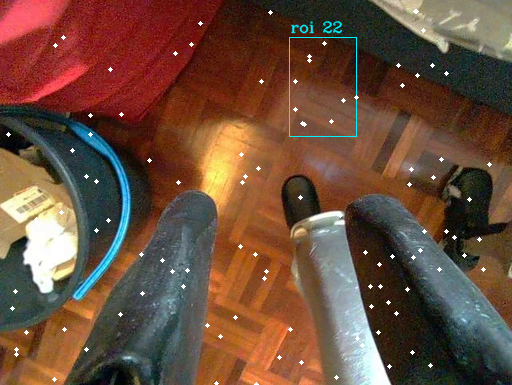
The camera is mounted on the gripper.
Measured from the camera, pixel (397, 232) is 73 mm away.
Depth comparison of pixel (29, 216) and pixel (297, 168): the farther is pixel (297, 168).
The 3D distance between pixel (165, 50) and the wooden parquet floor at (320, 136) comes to 316 mm.
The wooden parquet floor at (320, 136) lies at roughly 628 mm from the camera.
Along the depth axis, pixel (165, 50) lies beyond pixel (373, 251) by 446 mm.
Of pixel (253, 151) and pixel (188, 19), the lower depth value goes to pixel (188, 19).
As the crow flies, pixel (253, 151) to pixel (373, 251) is 573 mm.
